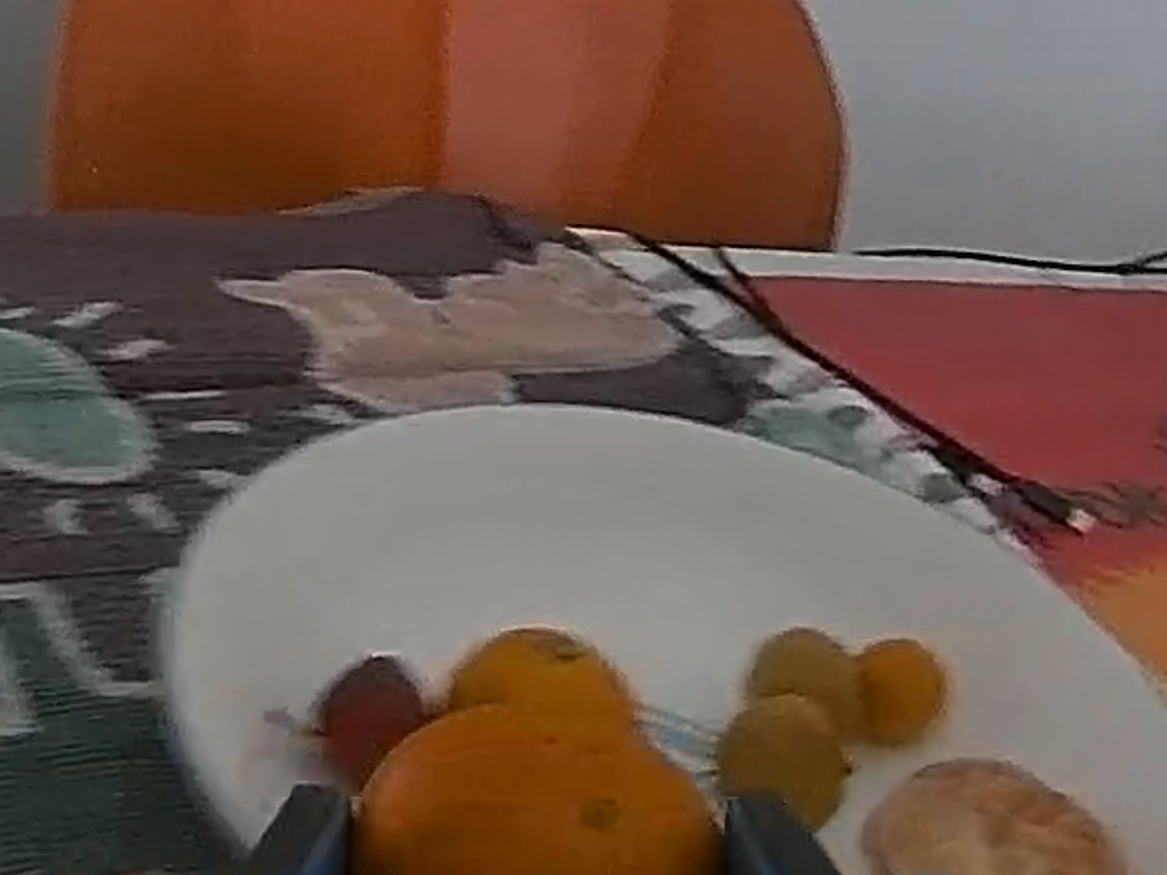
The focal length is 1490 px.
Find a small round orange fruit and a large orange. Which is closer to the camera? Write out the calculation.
Small round orange fruit: pixel (503, 663), depth ~ 27.3 cm
Large orange: pixel (537, 869), depth ~ 12.1 cm
Compare the depths: 12.1 < 27.3
Closer: large orange
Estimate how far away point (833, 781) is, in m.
0.282
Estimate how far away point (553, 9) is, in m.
0.839
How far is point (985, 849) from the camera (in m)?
0.259
